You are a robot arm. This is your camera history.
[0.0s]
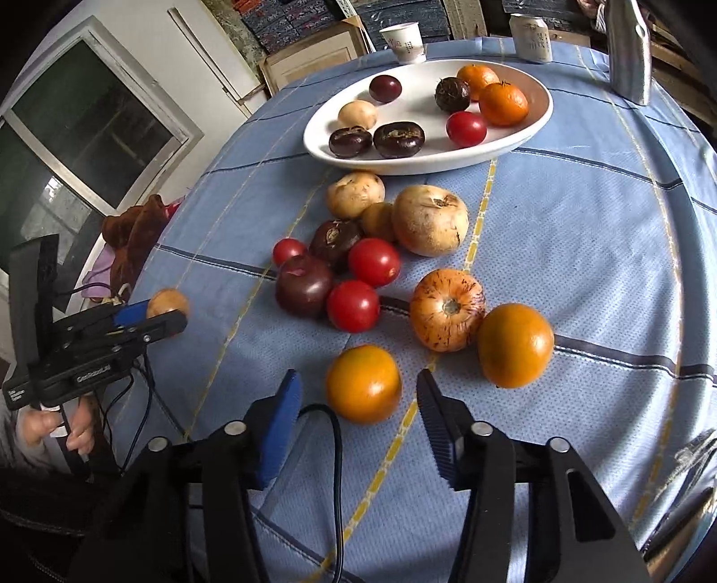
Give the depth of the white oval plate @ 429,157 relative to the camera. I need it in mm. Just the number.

156

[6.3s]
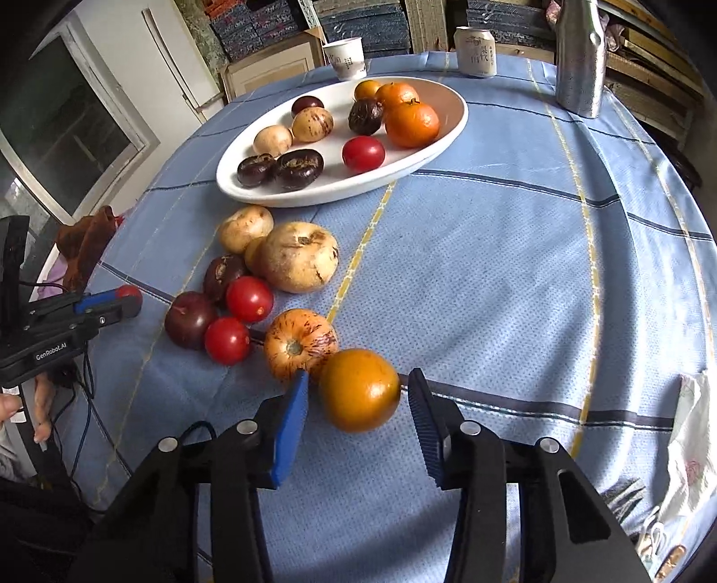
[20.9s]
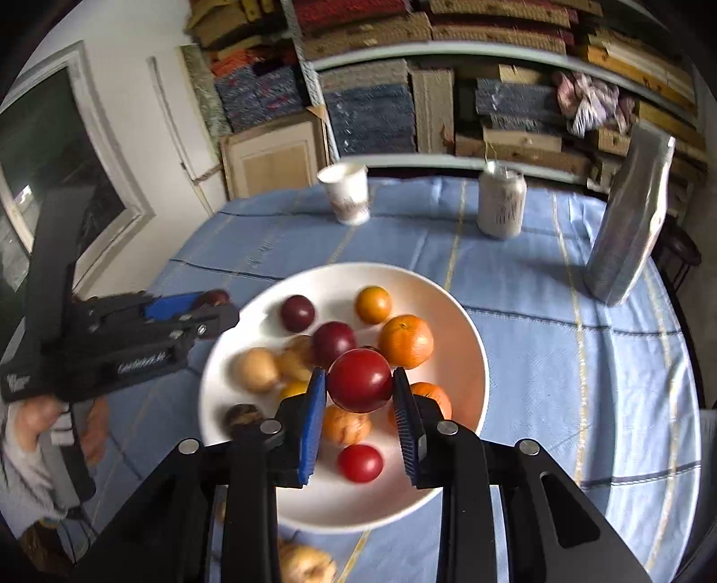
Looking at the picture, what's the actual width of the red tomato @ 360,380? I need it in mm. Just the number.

28

